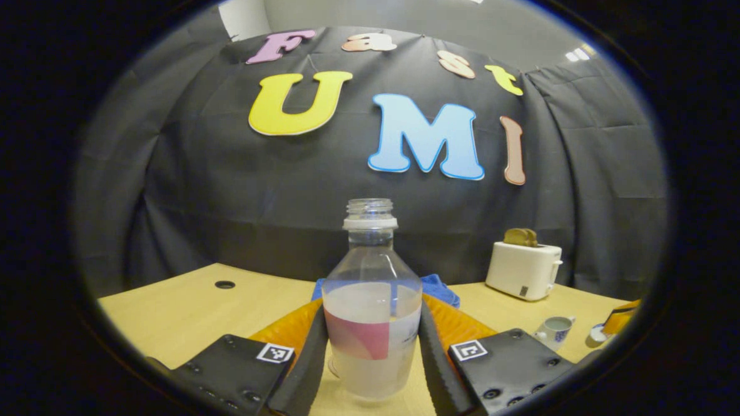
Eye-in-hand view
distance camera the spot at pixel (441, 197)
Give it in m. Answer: 0.572
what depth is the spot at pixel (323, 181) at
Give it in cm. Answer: 54.3
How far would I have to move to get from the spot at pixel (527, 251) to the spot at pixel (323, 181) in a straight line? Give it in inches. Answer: 24.5
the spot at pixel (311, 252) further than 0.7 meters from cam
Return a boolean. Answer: false
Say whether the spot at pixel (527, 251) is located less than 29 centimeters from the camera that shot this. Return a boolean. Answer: false
